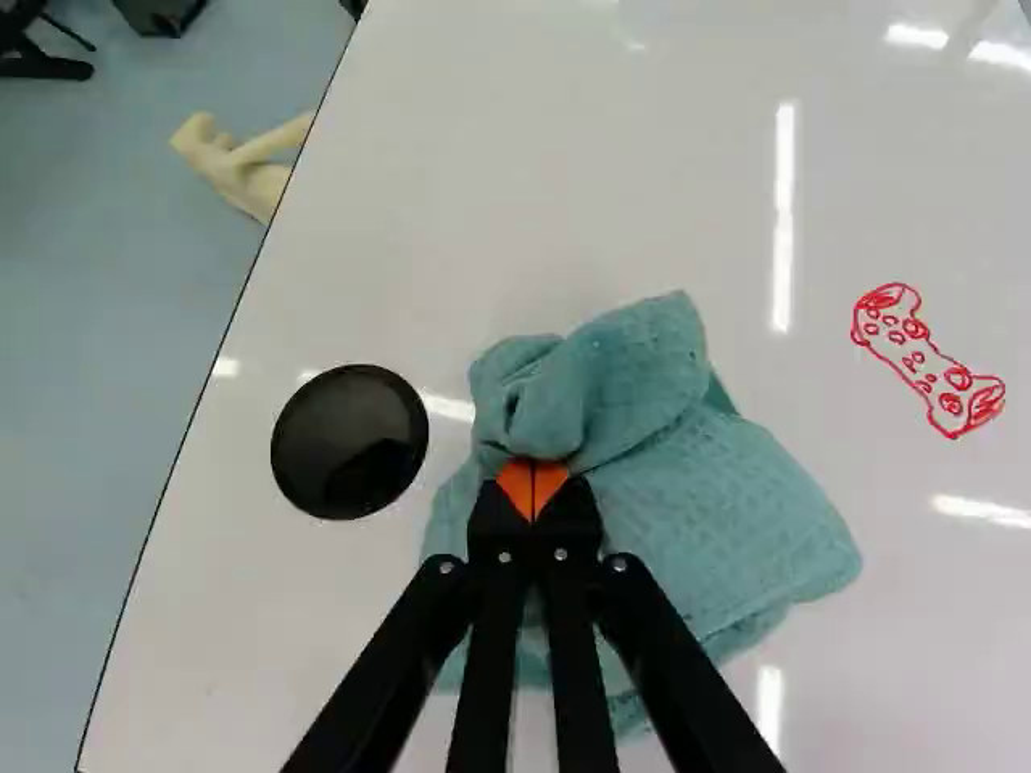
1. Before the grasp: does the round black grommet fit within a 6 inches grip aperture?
yes
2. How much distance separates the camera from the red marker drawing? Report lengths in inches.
approx. 8.9 inches
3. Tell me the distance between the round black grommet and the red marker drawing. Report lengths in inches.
approx. 13.7 inches
